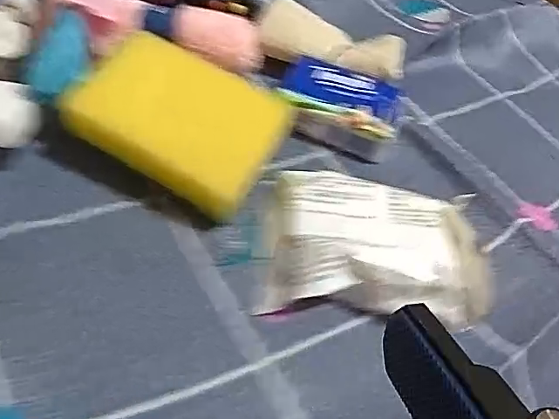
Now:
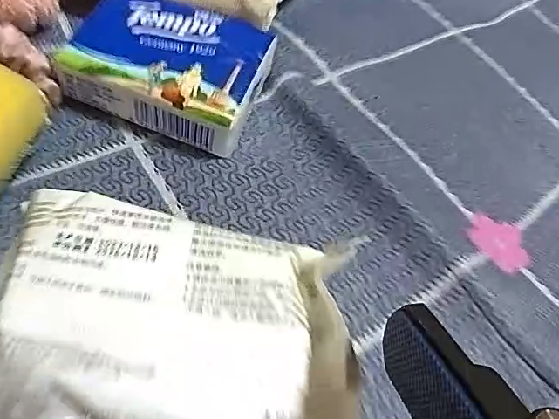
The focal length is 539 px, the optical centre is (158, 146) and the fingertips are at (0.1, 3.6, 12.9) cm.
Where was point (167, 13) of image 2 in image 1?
[337, 74]
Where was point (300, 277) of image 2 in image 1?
[445, 212]
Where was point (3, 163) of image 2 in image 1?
[271, 151]
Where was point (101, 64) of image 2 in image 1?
[307, 101]
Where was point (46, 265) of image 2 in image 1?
[312, 204]
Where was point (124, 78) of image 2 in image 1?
[323, 110]
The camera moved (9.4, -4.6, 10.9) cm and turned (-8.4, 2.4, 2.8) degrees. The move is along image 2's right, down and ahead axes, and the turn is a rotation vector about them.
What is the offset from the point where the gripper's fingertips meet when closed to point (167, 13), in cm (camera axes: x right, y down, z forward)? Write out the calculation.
In image 1: (337, 74)
Lens distortion: too large to triangulate
Depth ≈ 21.2 cm
Right of the camera ≈ 0.3 cm
Down from the camera ≈ -5.4 cm
From the fingertips = (right, down, depth) - fingertips = (0.3, -5.4, 21.2) - (0.1, 3.6, 12.9) = (0.2, -9.0, 8.3) cm
Between the fingers? no
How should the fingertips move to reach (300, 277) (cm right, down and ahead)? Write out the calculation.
In image 1: (445, 212)
Lens distortion: large, but it has little effect on this depth
Without the rotation = (445, 212) rotated by (8.4, -2.4, -2.8) degrees = (416, 119)
Disparity in y = 119 - 277 = -158 px
Pixels from centre = 119 - 146 = -27 px
Depth = (focal length * move down - pixels from centre * move ahead) / disparity = (539 * (-4.6) - (-27) * 10.9) / (-158) = (-2479.4 - (-294.3)) / (-158) = -2185.1 / (-158) = 13.8 cm
Right of the camera ≈ 3.8 cm
Down from the camera ≈ 3.5 cm
From the fingertips = (right, down, depth) - fingertips = (3.8, 3.5, 13.8) - (0.1, 3.6, 12.9) = (3.7, -0.1, 0.9) cm
Between the fingers? maybe
